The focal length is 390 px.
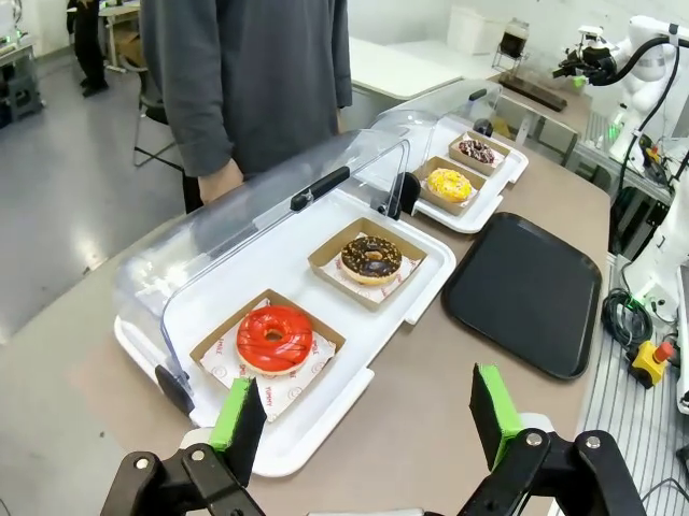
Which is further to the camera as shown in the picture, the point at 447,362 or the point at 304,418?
the point at 447,362

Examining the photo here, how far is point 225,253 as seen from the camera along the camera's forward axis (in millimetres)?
325

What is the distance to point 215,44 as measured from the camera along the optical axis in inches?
22.47

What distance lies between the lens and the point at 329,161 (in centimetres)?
45.7

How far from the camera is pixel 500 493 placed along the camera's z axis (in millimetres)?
70

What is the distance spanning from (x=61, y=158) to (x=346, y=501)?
2790 millimetres

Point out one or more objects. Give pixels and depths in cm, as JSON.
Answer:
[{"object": "chocolate donut", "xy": [371, 257], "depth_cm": 58.4}, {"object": "red donut", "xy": [275, 339], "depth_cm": 46.8}, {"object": "tray", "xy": [522, 291], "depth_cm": 61.7}]

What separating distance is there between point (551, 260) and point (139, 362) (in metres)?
0.718

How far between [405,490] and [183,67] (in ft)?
2.256

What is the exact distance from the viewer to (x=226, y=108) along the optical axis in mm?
696

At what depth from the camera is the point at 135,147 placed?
2185mm

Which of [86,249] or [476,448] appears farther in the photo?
[86,249]

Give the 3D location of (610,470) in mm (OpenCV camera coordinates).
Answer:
(65, 51, 70)

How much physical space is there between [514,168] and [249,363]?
0.810 m

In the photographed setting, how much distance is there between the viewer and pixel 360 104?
134.9 centimetres

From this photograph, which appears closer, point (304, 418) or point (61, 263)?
point (304, 418)

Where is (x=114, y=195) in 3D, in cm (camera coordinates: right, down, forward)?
(-128.8, -38.6, 190.8)

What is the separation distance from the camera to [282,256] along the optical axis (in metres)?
0.605
